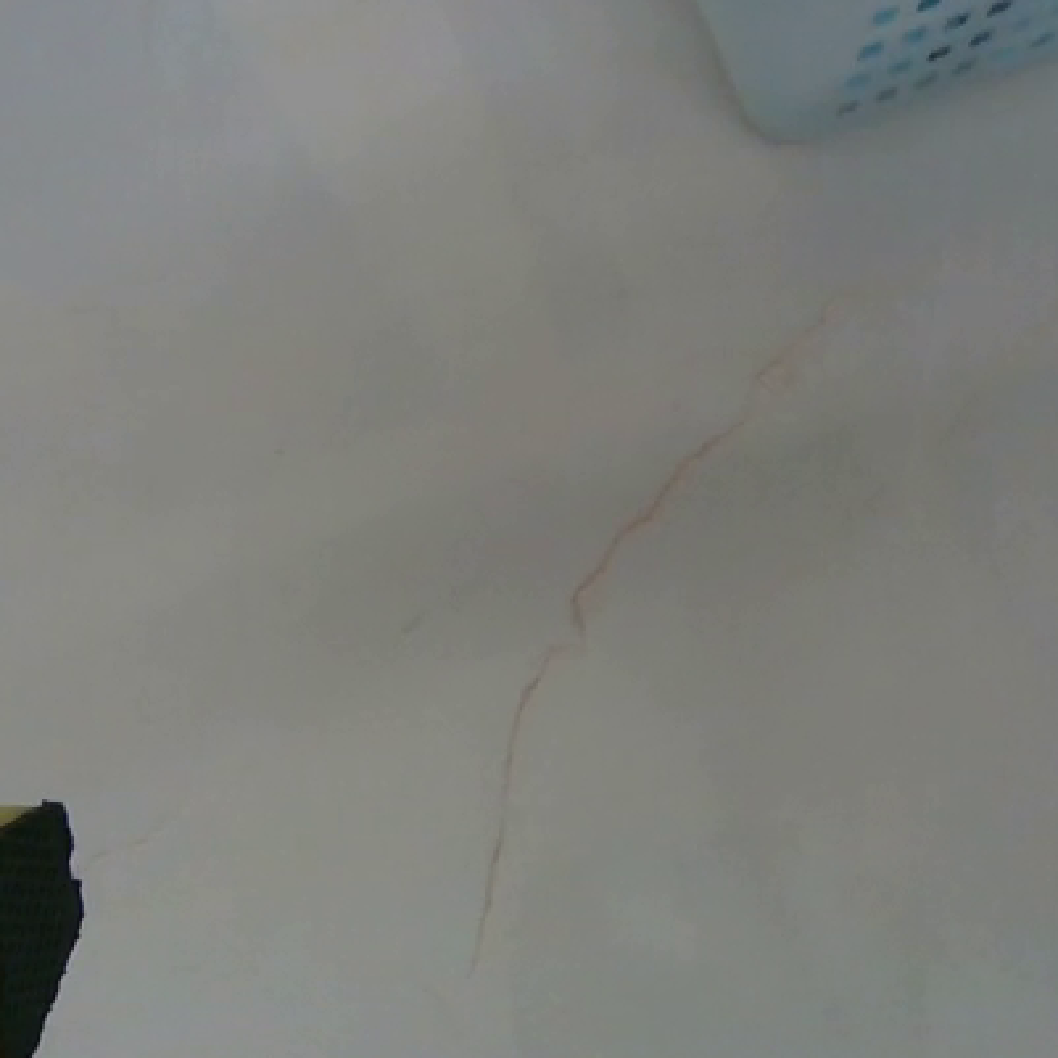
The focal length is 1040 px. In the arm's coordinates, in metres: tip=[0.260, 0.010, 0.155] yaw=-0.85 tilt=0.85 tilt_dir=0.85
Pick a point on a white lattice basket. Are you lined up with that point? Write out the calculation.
White lattice basket: pixel (990, 11)
Spot straight below the gripper: (672, 886)
Error right in the image ≈ 0.082 m
Error up in the image ≈ 0.187 m
Image right, in the arm's axes = (cos(yaw), sin(yaw)) = (cos(-0.85), sin(-0.85)) = (0.660, -0.751)
Image up, in the arm's axes = (-sin(yaw), cos(yaw)) = (0.751, 0.660)
Move = error right × image right + error up × image up = 0.082 × (0.660, -0.751) + 0.187 × (0.751, 0.660) = (0.195, 0.062) m
Goal = tip + move = (0.260, 0.010) + (0.195, 0.062) = (0.455, 0.072) m
Distance to move = √(0.195² + 0.062²) = 0.205 m
Lined up (within 0.02 m)? 0.205 ≥ 0.02, so no
